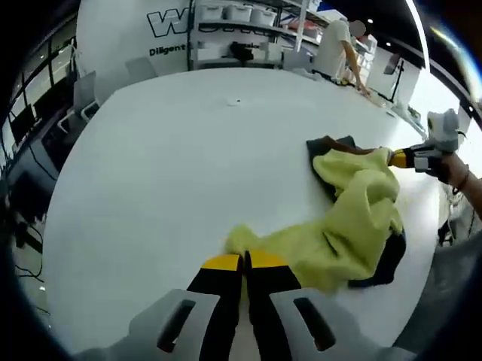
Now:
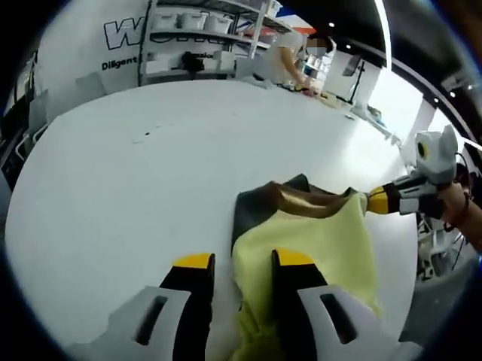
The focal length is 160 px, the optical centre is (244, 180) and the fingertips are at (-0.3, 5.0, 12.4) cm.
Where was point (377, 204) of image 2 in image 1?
[398, 160]
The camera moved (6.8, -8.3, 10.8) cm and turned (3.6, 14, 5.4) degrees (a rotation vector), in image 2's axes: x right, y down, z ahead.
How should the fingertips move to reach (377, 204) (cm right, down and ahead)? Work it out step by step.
Same point in image 1: (398, 160)
Lens distortion: too large to triangulate
Depth ≈ 16.2 cm
Right of the camera ≈ 18.4 cm
Down from the camera ≈ 3.4 cm
Offset = (right, down, depth) - fingertips = (18.4, 3.4, 16.2) - (-0.3, 5.0, 12.4) = (18.7, -1.6, 3.8) cm
Between the fingers? no
